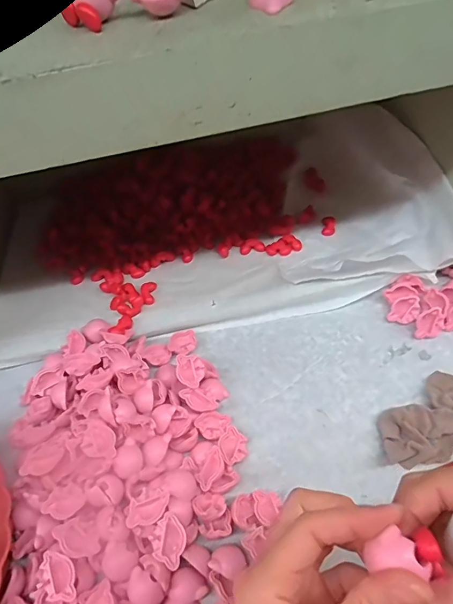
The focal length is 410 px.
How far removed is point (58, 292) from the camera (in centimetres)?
50.7

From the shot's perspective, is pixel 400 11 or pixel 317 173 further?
pixel 317 173

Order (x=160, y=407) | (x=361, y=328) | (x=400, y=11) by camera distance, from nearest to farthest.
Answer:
1. (x=400, y=11)
2. (x=160, y=407)
3. (x=361, y=328)

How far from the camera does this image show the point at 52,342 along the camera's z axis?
0.466 m

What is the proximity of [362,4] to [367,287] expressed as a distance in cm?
29.6

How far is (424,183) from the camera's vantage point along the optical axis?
0.502 metres

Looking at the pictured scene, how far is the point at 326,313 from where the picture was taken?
486mm

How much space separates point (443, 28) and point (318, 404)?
324 millimetres

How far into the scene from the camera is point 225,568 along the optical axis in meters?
0.316

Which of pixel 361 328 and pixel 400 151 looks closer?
pixel 361 328

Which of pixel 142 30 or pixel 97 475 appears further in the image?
pixel 97 475

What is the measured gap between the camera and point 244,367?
1.477 feet

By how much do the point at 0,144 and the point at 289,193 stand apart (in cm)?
41.1

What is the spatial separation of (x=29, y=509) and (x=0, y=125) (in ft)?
1.020

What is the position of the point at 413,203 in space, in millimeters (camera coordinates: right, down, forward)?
(228, -121, 506)

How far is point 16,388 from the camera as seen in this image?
1.502 feet

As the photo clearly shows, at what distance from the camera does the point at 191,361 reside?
0.418 metres

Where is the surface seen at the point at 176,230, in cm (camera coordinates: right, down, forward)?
(-6.5, -9.3, 53.7)

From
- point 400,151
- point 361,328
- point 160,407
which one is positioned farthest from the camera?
point 400,151

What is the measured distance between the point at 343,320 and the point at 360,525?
0.309m

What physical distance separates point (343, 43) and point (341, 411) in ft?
1.026

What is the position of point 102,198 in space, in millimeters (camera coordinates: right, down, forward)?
(-169, -141, 563)

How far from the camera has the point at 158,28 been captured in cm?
27.3
